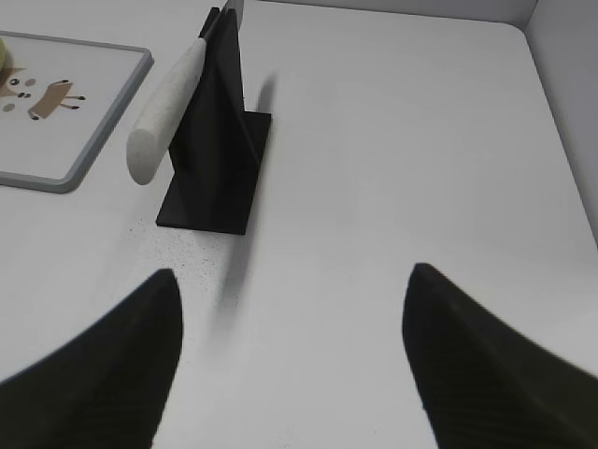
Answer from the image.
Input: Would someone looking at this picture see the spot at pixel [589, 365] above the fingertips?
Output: no
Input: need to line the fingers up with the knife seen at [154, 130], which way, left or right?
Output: left
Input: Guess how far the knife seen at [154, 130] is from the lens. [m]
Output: 0.258 meters
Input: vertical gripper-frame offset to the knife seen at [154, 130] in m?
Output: 0.006 meters up
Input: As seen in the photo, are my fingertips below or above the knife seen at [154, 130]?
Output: below
